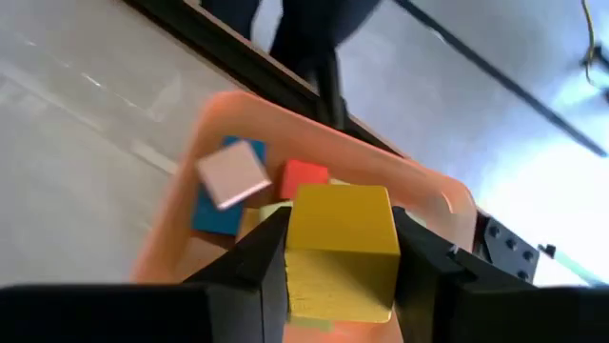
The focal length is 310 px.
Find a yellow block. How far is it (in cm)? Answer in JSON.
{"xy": [341, 242], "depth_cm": 8.6}
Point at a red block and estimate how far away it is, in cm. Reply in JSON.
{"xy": [303, 172], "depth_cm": 20.8}
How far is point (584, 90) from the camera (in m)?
1.880
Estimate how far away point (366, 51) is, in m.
1.434
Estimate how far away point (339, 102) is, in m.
0.249
